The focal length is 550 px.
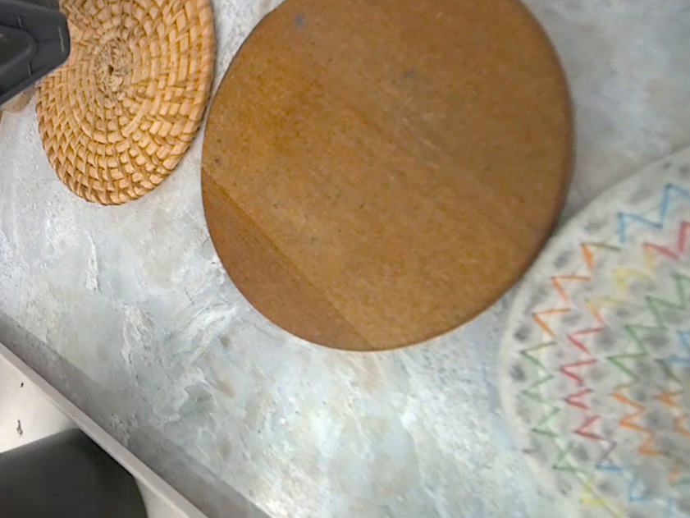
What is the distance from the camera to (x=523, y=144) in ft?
0.54

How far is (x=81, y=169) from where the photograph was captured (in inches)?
9.21

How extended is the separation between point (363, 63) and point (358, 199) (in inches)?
1.48

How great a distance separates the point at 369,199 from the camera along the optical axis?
0.592 ft

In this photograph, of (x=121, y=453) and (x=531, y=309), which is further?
(x=121, y=453)

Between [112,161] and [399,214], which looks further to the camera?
[112,161]

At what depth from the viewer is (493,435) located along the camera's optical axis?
0.18 meters

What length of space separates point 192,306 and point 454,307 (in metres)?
0.10

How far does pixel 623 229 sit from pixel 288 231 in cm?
8.3

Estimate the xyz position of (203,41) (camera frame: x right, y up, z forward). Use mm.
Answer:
(-53, 78, 208)

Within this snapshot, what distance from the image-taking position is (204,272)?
0.22m

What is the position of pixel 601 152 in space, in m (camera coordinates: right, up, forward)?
(0.058, 0.024, 0.171)

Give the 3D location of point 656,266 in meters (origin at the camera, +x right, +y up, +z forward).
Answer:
(0.065, -0.002, 0.162)

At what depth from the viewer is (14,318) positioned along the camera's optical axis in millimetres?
269

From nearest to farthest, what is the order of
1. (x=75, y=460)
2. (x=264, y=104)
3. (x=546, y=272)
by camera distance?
1. (x=546, y=272)
2. (x=264, y=104)
3. (x=75, y=460)

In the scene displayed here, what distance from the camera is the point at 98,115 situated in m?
0.23

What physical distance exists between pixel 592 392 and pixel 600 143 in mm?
58

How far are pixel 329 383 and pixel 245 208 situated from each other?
0.06m

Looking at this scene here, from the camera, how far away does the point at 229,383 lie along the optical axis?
0.22 meters

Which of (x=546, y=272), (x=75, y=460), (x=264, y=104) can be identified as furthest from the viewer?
(x=75, y=460)

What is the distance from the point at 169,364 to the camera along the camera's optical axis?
22.6cm

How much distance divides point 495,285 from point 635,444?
45 millimetres

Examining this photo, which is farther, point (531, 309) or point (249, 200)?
point (249, 200)
